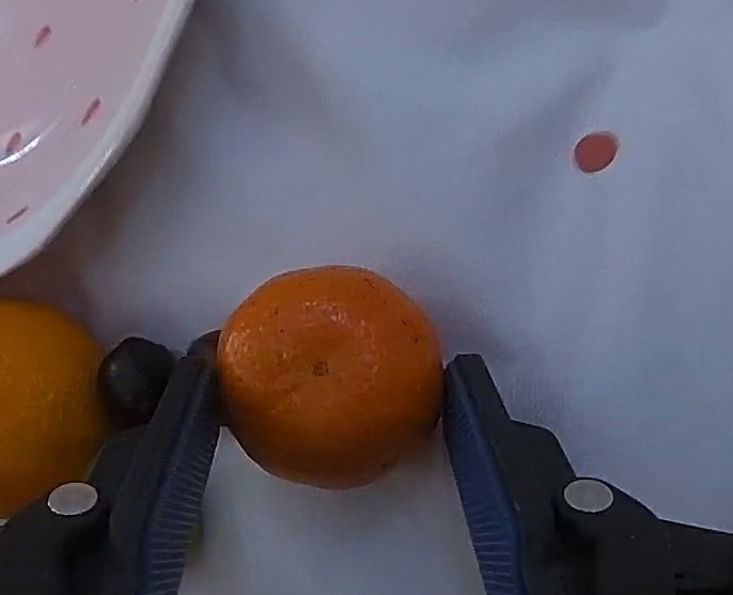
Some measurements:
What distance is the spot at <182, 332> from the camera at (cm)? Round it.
16 centimeters.
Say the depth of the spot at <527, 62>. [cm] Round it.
13 centimeters.
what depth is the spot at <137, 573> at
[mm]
73 millimeters.
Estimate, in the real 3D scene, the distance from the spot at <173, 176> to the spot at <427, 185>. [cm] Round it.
7 centimeters.
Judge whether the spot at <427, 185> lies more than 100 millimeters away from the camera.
Yes.
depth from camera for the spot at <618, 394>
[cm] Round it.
12 centimeters.
